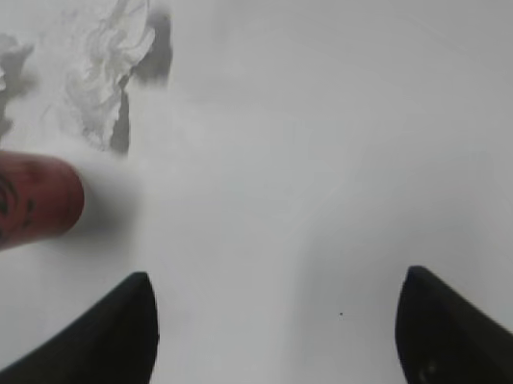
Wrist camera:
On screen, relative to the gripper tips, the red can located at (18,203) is higher.
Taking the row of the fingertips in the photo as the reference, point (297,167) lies above it.
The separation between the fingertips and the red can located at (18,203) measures 16.4 centimeters.
